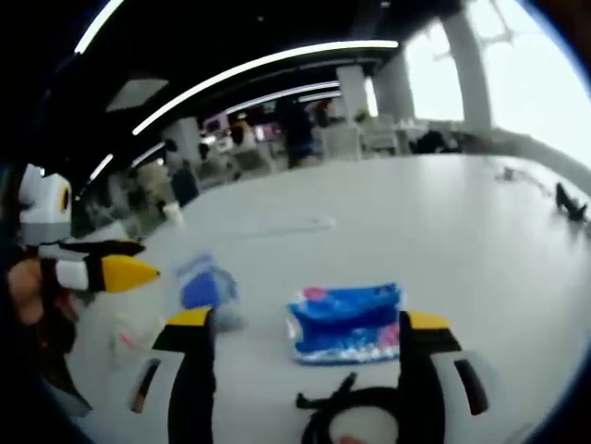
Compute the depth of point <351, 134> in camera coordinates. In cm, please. about 185.2 centimeters
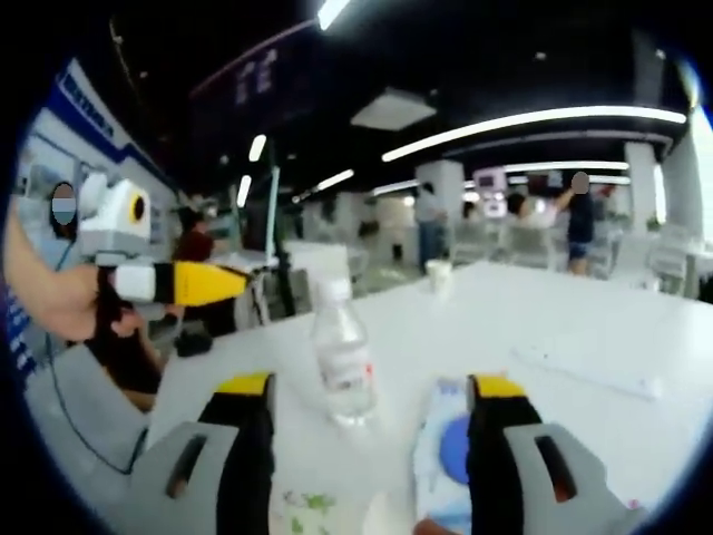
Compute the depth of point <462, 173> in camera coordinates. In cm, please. about 522.8 centimeters
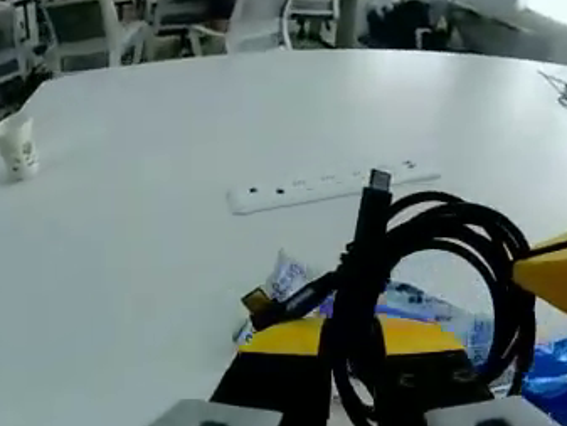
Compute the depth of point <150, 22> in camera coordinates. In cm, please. about 217.1 centimeters
